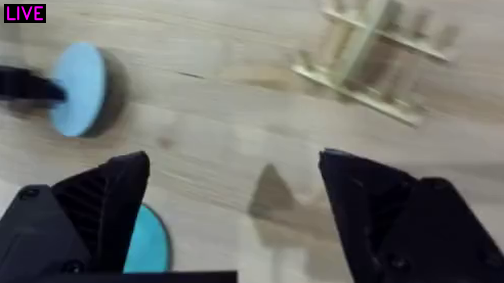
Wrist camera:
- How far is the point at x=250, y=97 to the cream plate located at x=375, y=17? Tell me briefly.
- 162mm
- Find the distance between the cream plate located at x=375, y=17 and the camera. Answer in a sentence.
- Its depth is about 289mm.
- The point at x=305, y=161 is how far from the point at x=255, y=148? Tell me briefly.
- About 55mm.
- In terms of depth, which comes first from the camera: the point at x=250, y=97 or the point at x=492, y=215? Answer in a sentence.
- The closer one is the point at x=492, y=215.
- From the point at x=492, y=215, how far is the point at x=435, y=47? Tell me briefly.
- approx 162mm
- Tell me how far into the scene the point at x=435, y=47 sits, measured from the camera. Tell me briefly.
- Approximately 365mm.
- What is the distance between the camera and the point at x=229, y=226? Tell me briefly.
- About 398mm.
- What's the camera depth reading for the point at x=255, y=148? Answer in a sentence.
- The depth is 402mm.
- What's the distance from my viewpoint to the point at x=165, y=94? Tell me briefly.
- Estimated at 434mm.
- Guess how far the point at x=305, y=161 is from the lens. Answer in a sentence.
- The depth is 388mm.
